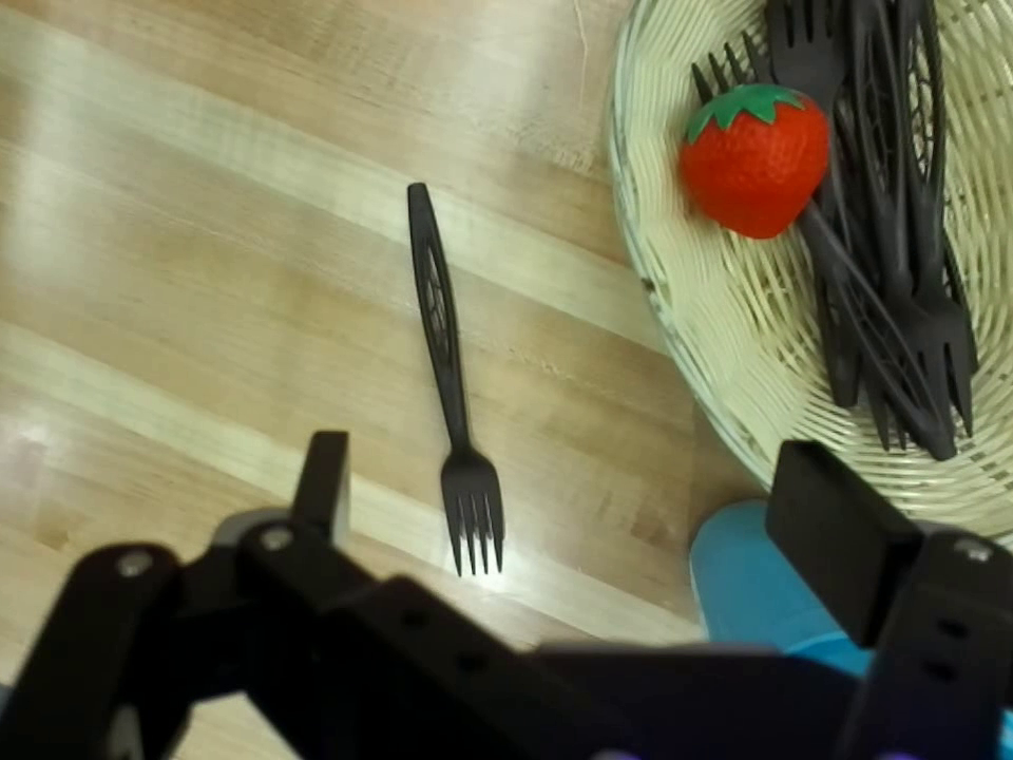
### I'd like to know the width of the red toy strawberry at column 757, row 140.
46 mm.

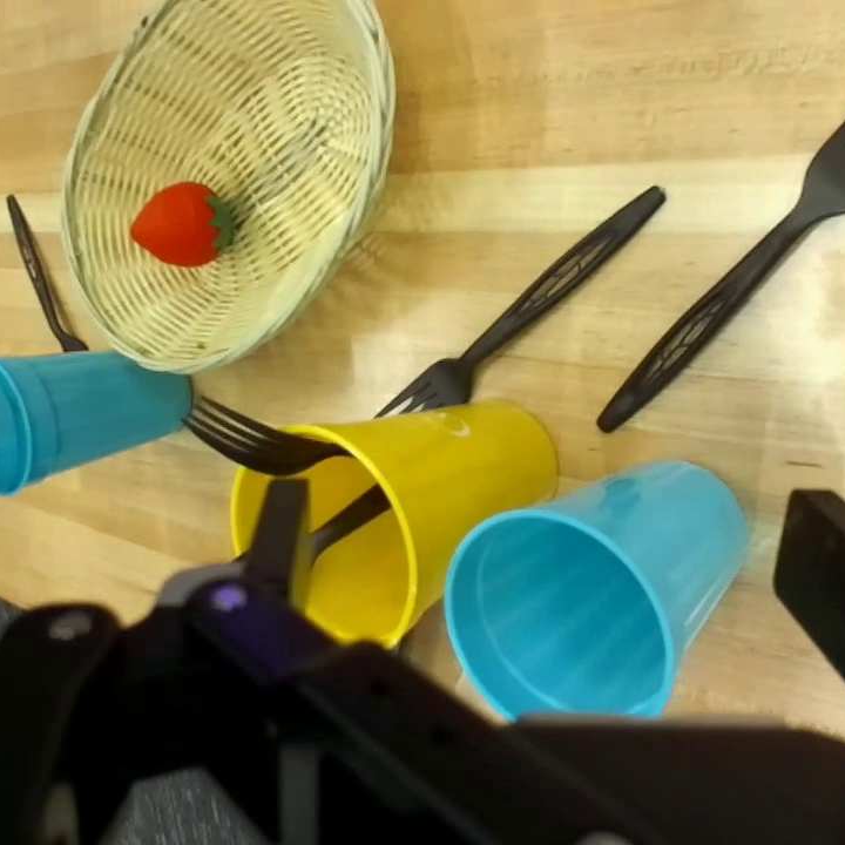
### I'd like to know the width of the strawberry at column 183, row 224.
44 mm.

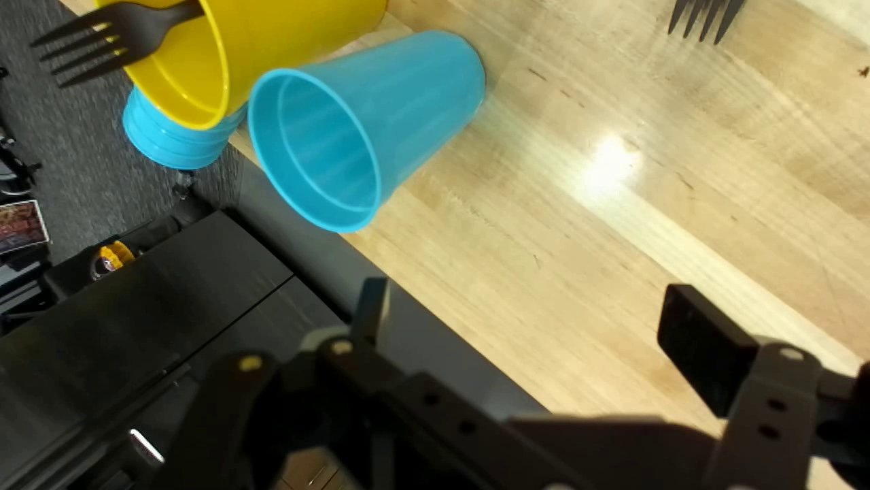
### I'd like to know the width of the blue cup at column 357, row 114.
64 mm.

